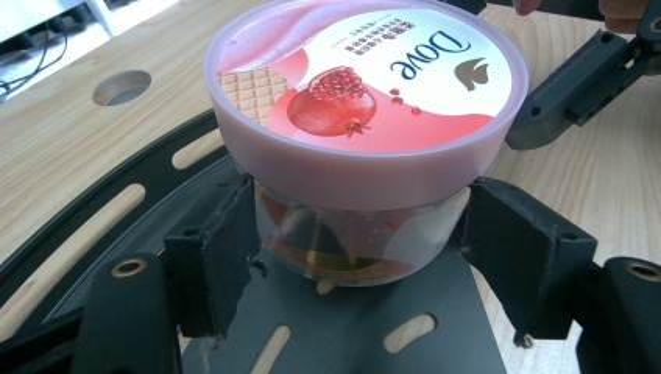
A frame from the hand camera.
What depth does the camera see the spot at (x=86, y=162) at in inches?
Answer:
approx. 9.2 in
Guess how far the spot at (x=470, y=14) is from the lens. [inches]
Answer:
approx. 4.0 in
From this vantage point, how far off is the spot at (x=222, y=289) in inches?
Answer:
approx. 2.8 in
